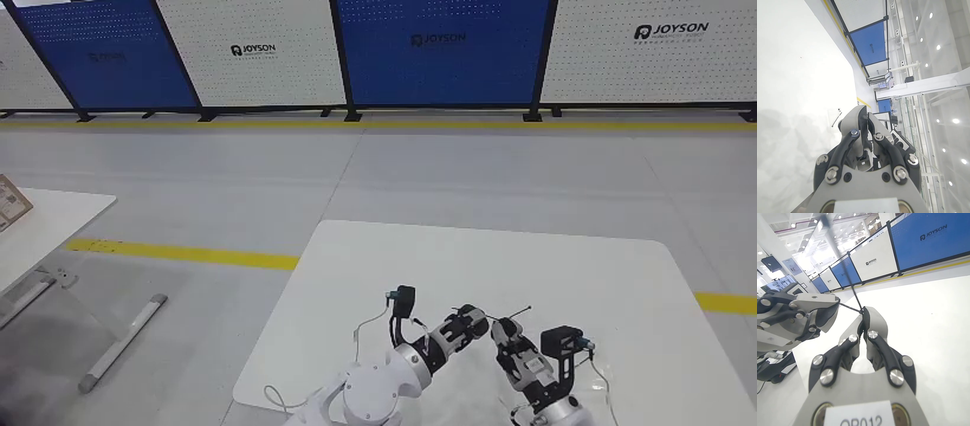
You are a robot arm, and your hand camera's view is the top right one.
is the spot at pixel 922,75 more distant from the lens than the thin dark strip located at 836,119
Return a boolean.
true
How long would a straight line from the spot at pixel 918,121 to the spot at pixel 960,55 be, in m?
2.921 m
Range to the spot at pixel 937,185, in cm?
392.0 cm
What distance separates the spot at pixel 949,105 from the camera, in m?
3.423 m
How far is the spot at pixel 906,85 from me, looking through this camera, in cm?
330.8 cm
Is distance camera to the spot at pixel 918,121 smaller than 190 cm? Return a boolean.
false
